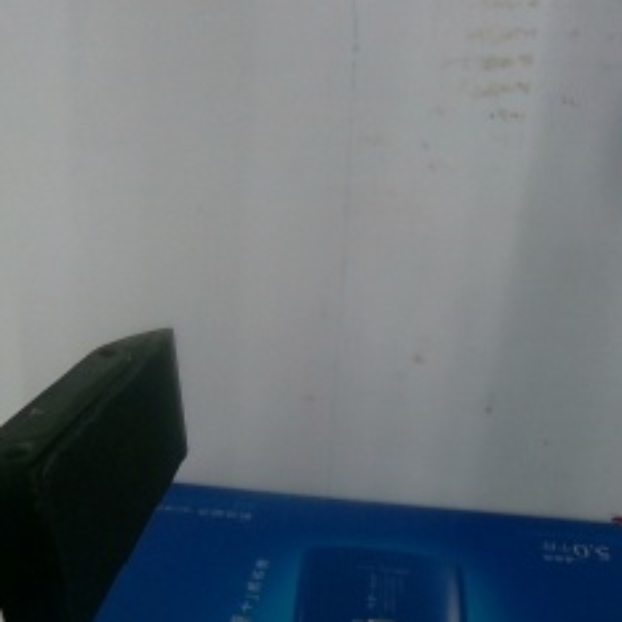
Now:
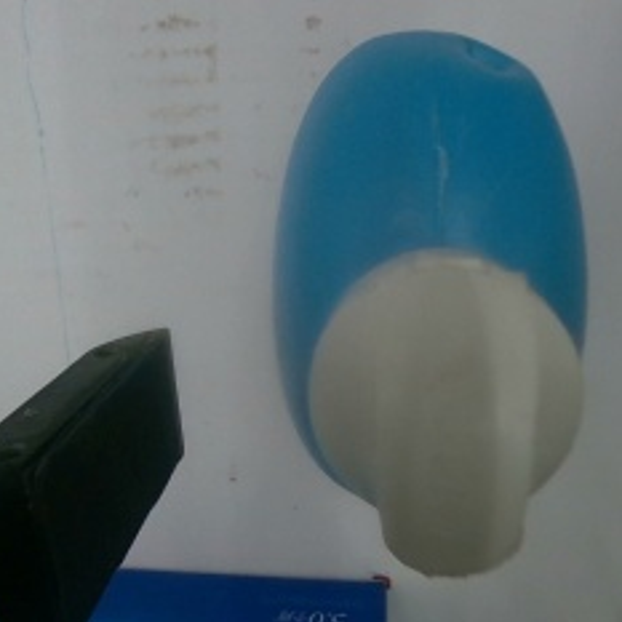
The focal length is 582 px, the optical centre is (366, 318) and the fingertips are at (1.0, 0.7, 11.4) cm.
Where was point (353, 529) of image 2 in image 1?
[603, 467]
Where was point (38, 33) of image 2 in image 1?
out of view
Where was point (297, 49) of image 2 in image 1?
out of view
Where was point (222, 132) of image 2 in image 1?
[536, 56]
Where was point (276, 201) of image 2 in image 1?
[577, 128]
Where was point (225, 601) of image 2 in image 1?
[478, 533]
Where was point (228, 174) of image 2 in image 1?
[535, 98]
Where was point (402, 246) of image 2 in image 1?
out of view
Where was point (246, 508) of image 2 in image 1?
[498, 441]
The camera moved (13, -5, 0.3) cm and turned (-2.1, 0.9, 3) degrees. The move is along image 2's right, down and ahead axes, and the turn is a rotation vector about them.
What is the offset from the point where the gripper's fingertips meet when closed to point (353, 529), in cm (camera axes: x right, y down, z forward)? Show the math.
Match in image 1: (603, 467)
Lens distortion: small
Corrected for the turn = (603, 467) rotated by (2.1, -0.9, -3) degrees = (597, 431)
Shift in x = 597 − 353 = 244 px
Pixels from centre = 597 − 366 = 231 px
Depth = (focal length × move right − pixels from centre × move ahead) / shift = (582 × 13 − 231 × 0.3) / 244 = (7566 − 69.3) / 244 = 7496.7 / 244 = 30.7 cm
Right of the camera = (x − centre x) × depth / focal length = (353 − 366) × 30.7 / 582 = -0.7 cm
Down from the camera = (y − centre y) × depth / focal length = (529 − 318) × 30.7 / 582 = 11.1 cm
Offset = (right, down, depth) − fingertips = (-0.7, 11.1, 30.7) − (1.0, 0.7, 11.4) = (-1.7, 10.4, 19.3) cm
If I closed now, would that point be between the fingertips? no
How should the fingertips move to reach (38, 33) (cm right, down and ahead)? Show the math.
Match in image 1: out of view, so can't triangulate
Depth ≈ 24.7 cm
Right of the camera ≈ -14.1 cm
Down from the camera ≈ -12.3 cm
Offset = (right, down, depth) − fingertips = (-14.1, -12.3, 24.7) − (1.0, 0.7, 11.4) = (-15.1, -13.0, 13.3) cm
If I closed now, would that point be between the fingertips? no
